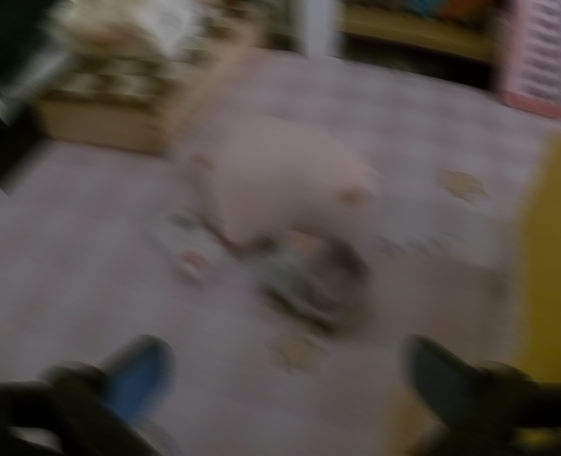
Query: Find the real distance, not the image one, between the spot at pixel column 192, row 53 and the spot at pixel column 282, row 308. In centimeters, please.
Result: 27.6 centimetres.
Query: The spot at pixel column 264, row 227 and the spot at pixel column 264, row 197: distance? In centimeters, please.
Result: 1.9 centimetres.
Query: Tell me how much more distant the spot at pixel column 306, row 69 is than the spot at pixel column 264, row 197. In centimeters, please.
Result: 20.9 centimetres.
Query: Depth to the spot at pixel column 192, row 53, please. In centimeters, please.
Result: 41.6 centimetres.
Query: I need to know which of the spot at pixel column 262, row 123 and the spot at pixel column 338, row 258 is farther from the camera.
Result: The spot at pixel column 262, row 123.
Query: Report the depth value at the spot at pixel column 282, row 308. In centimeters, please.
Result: 27.2 centimetres.
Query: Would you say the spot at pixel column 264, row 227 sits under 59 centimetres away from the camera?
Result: Yes.
